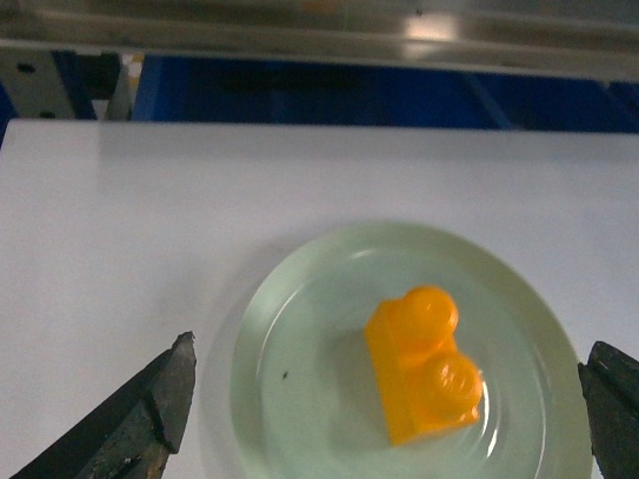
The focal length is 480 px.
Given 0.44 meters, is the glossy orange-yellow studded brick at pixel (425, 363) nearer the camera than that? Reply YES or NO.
YES
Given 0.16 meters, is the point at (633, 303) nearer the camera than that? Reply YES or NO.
NO
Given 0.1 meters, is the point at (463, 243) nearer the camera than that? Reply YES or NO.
NO
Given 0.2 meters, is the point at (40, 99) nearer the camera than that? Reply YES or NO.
NO
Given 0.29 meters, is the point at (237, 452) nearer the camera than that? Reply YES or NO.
YES
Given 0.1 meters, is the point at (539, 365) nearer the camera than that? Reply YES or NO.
NO
